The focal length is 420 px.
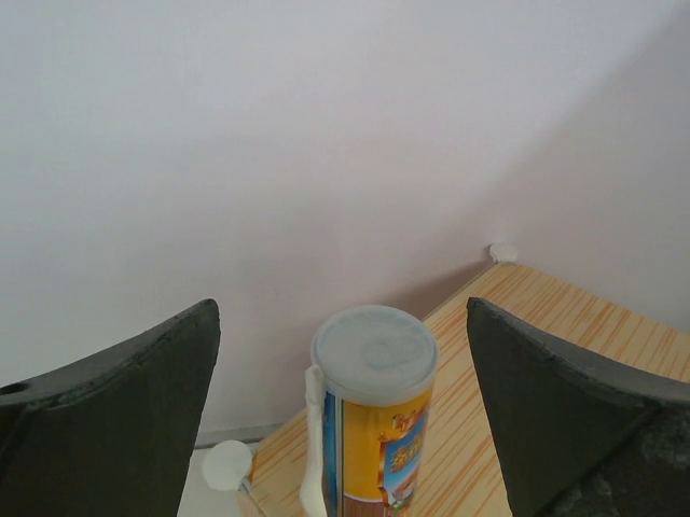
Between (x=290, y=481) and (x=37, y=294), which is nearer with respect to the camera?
(x=290, y=481)

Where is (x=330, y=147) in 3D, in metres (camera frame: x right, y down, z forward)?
(-0.018, -0.117, 0.436)

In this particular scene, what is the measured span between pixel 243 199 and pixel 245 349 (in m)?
0.230

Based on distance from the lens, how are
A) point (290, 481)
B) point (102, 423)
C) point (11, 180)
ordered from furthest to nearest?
point (11, 180) > point (290, 481) > point (102, 423)

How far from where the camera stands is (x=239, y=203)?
0.456 metres

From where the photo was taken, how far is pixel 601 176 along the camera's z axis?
1.673 ft

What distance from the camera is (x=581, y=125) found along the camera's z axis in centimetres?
46.8

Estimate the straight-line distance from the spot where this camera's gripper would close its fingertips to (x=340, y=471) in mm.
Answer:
130

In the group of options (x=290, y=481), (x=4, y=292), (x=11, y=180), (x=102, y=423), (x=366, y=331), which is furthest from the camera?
(x=4, y=292)

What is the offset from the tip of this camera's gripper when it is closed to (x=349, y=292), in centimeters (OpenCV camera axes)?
(0.4, 2.5, 40.4)

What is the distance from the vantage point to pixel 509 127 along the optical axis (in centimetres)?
45.7

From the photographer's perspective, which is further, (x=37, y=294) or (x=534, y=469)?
(x=37, y=294)

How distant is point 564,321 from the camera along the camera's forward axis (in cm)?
43.7

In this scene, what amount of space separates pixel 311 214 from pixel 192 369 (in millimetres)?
364

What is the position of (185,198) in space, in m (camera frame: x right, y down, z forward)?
(-0.172, -0.064, 0.444)

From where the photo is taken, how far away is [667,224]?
1.870 ft

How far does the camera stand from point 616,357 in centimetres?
39.5

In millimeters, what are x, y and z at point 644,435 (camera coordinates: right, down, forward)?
(43, 26, 61)

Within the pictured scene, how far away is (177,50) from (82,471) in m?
0.378

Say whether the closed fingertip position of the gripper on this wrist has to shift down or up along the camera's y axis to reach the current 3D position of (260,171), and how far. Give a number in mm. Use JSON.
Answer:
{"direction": "up", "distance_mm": 110}

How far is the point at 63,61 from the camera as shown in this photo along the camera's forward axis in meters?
0.354

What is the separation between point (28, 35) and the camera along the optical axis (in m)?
0.339

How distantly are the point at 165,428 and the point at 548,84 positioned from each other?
0.475 metres

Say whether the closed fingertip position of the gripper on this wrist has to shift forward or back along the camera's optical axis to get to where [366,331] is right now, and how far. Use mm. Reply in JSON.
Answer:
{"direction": "forward", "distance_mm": 77}

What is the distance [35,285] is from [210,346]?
1.510 feet

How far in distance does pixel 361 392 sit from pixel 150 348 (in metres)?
0.118

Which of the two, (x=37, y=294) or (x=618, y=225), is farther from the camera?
(x=618, y=225)
